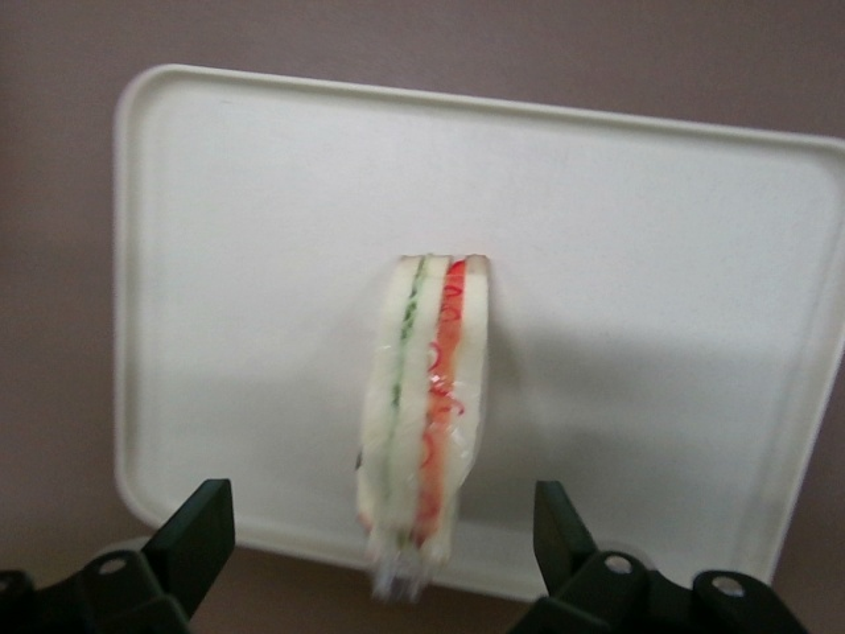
| claw tip to the cream tray near 236,264 distance (mm) | 176 |
| horizontal and vertical gripper correction for the sandwich near 424,410 (mm; count left and up as positive) | [-12, 9] |
| the sandwich near 424,410 approach-axis distance ahead of gripper (mm) | 49 |
